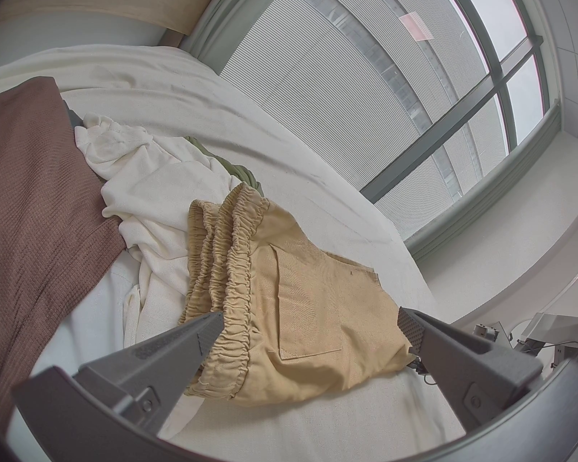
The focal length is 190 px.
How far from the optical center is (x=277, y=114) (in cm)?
99.9

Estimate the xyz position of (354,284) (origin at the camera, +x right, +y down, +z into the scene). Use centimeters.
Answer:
(14.2, 11.8, 38.8)

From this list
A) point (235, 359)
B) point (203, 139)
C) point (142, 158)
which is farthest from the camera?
point (203, 139)

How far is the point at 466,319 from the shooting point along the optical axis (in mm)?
1315

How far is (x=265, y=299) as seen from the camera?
168mm

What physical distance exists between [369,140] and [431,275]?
5.059ft

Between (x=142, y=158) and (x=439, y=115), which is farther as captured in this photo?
(x=439, y=115)

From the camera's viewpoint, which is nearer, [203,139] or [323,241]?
[203,139]

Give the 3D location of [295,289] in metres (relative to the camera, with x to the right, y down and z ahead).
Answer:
(0.006, 0.062, 0.194)

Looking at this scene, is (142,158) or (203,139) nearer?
(142,158)

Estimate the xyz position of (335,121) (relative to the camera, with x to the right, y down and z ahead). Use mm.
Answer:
(288, -697, 1050)

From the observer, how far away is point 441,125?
0.986 m

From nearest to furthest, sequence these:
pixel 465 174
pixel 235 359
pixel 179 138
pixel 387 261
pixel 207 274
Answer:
pixel 235 359
pixel 207 274
pixel 179 138
pixel 387 261
pixel 465 174

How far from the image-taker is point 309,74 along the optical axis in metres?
0.851

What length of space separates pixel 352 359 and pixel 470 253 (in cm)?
206.7

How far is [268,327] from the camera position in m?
0.154

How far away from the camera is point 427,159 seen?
3.670 feet

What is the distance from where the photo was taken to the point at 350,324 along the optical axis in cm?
26.6

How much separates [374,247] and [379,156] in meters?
0.917

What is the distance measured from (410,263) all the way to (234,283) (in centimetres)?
119.1

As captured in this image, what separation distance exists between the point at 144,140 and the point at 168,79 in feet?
1.255

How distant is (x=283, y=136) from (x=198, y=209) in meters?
0.717

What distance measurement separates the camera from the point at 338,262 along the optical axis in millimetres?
398
